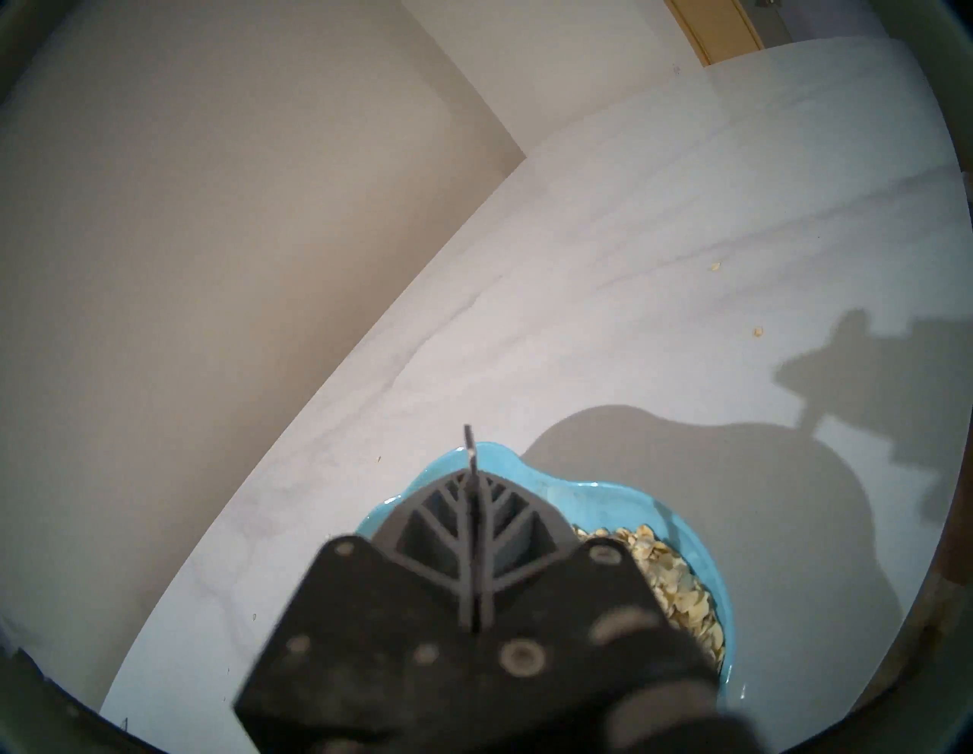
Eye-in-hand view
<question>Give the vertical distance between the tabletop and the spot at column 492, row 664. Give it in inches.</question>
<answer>5.0 inches</answer>
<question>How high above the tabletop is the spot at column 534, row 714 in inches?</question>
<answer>5.0 inches</answer>
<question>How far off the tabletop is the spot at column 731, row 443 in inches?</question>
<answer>0.0 inches</answer>
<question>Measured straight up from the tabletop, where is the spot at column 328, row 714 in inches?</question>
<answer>5.6 inches</answer>
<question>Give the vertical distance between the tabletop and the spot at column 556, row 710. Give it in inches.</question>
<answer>4.9 inches</answer>
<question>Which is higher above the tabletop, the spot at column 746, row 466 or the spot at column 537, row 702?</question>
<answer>the spot at column 537, row 702</answer>
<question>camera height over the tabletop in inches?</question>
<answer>6.9 inches</answer>
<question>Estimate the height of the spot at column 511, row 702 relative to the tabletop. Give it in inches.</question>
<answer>5.1 inches</answer>
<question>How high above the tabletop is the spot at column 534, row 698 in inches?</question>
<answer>5.0 inches</answer>
